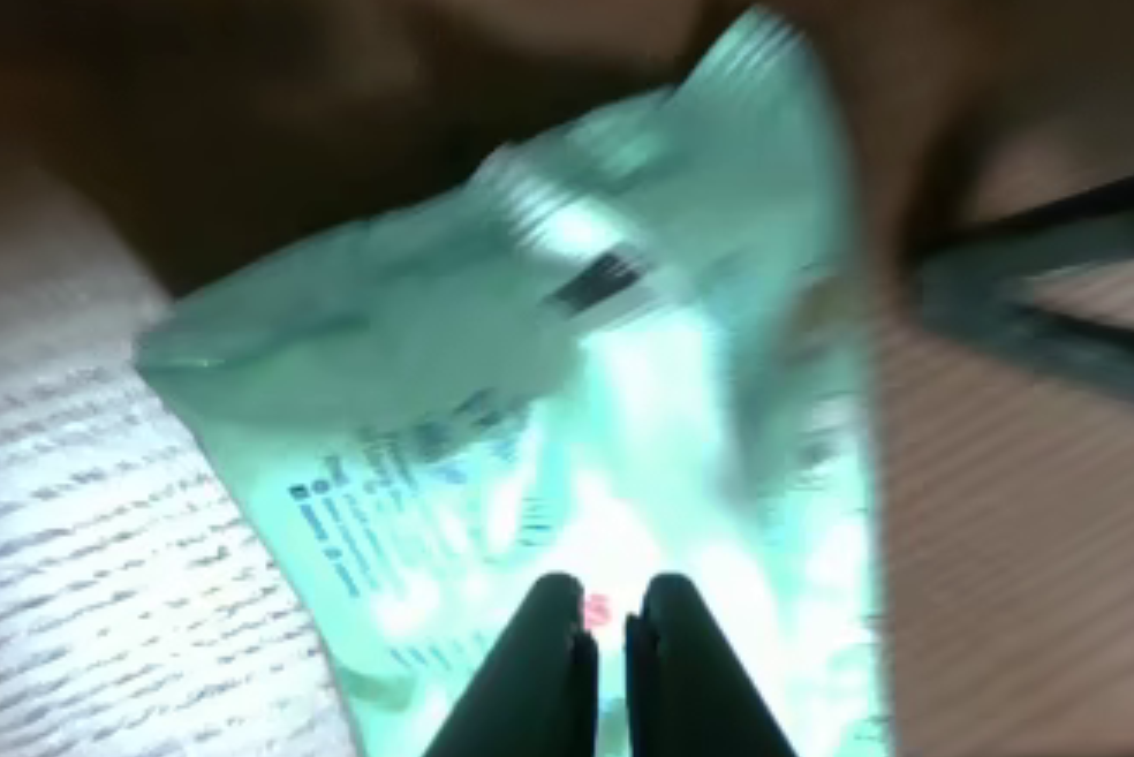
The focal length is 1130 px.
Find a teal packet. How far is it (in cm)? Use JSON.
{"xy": [527, 385], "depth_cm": 11.6}
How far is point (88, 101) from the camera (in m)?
0.112
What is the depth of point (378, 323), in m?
0.114
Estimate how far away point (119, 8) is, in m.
0.111
